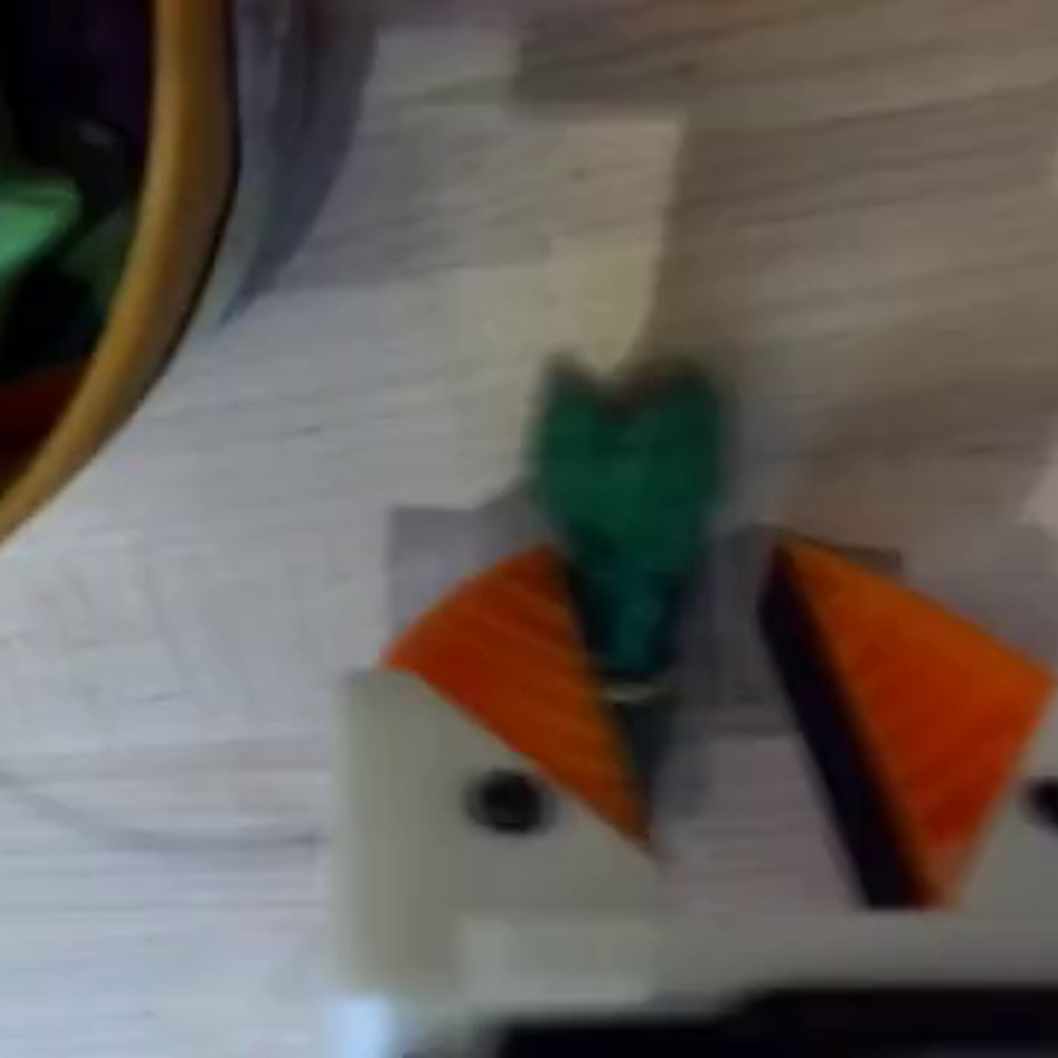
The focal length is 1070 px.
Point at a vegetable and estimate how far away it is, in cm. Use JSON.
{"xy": [627, 515], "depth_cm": 19.1}
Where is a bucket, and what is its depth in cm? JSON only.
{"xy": [148, 351], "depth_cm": 10.8}
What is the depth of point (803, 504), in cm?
19.6
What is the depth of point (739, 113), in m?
0.175
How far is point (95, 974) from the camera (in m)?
0.257
